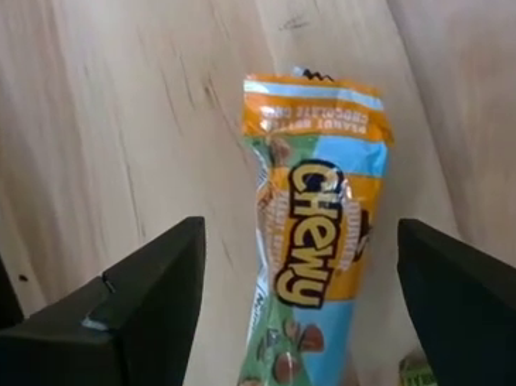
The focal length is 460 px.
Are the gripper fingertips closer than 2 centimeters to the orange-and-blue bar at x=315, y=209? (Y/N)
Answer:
Y
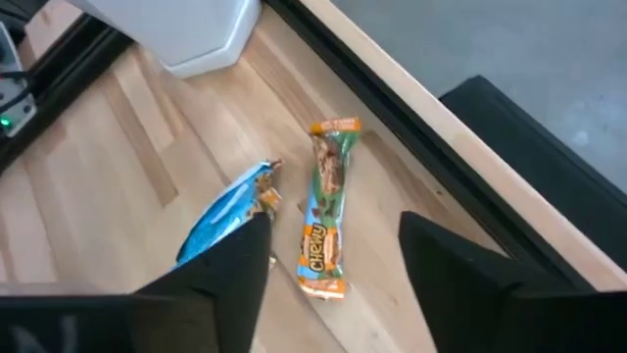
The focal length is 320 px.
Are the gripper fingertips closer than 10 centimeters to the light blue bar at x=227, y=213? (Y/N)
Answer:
N
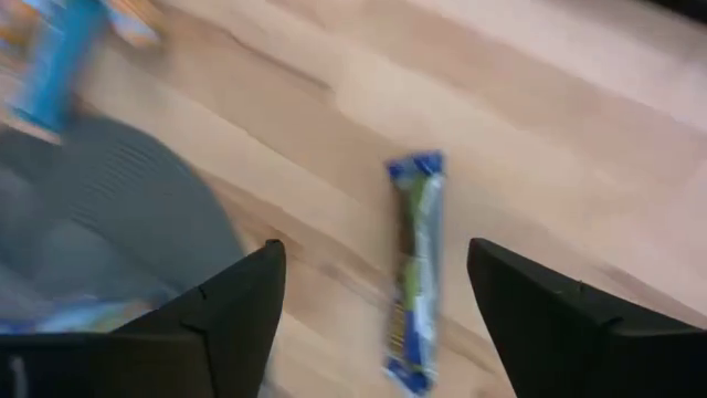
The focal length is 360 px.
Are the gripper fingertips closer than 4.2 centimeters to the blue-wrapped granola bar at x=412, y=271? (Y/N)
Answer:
N
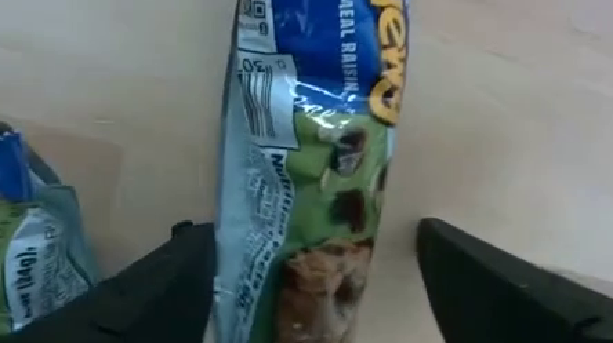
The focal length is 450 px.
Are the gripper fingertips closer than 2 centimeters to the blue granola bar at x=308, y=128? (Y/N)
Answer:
N
